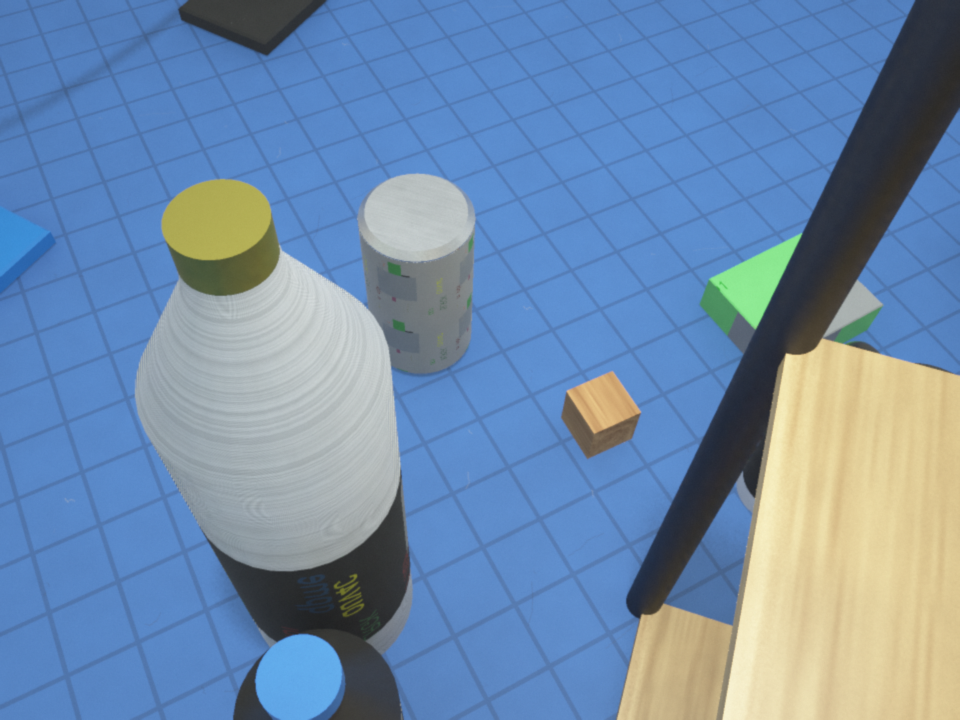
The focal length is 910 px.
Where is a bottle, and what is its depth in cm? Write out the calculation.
Location: (278, 423)
Endpoints: (146, 432), (394, 407)
Span in pixels = sqrt((394 - 146)**2 + (432 - 407)**2) = 249 px
Actual span ~ 8.3 cm
Depth = focal length * actual span / span in pixels = 910 * 8.3 / 249 = 30.3 cm
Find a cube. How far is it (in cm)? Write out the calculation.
Location: (600, 414)
Endpoints: (581, 384), (618, 443)
Span in pixels = sqrt((618 - 581)**2 + (443 - 384)**2) = 70 px
Actual span ~ 4.4 cm
Depth = focal length * actual span / span in pixels = 910 * 4.4 / 70 = 57.2 cm
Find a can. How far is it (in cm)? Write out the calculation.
Location: (419, 269)
Endpoints: (364, 274), (472, 274)
Span in pixels = 472 - 364 = 108 px
Actual span ~ 6.2 cm
Depth = focal length * actual span / span in pixels = 910 * 6.2 / 108 = 52.2 cm
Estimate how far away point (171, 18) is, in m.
0.788
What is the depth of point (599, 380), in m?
0.558
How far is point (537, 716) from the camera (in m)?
0.480
